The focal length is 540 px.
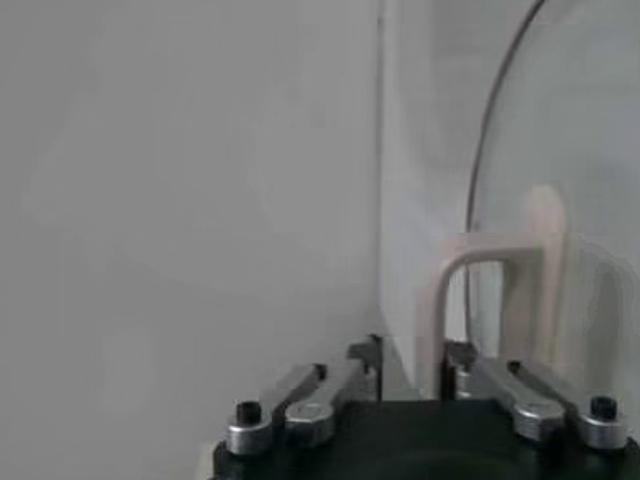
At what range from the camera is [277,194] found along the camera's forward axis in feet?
2.055

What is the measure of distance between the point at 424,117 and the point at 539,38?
0.640 ft

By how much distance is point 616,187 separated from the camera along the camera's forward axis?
19.5 cm

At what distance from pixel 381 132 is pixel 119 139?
282mm

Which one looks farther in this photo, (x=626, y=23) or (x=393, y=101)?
(x=393, y=101)

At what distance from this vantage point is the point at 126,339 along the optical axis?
65.4cm

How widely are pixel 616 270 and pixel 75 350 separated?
0.611 m

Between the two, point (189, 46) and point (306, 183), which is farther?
point (306, 183)

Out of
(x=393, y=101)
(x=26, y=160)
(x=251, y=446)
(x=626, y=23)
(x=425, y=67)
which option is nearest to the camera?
(x=251, y=446)

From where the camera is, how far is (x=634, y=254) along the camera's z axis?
0.186m

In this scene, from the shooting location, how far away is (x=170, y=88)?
1.901ft

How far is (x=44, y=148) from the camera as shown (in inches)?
22.96

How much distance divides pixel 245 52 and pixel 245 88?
37mm

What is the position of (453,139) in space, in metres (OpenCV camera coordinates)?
(0.095, -0.072, 0.371)

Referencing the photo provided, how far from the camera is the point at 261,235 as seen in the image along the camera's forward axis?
25.10 inches

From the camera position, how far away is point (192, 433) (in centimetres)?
70.1

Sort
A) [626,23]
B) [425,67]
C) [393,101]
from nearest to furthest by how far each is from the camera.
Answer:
[626,23], [425,67], [393,101]

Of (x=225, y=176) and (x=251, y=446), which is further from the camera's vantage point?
(x=225, y=176)

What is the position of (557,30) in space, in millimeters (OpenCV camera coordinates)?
(108, -95, 229)

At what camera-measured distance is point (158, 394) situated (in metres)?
0.680

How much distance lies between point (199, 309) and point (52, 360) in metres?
0.171

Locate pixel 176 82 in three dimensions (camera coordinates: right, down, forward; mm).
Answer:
(-149, -167, 579)

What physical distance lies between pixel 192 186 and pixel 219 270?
10.4 cm
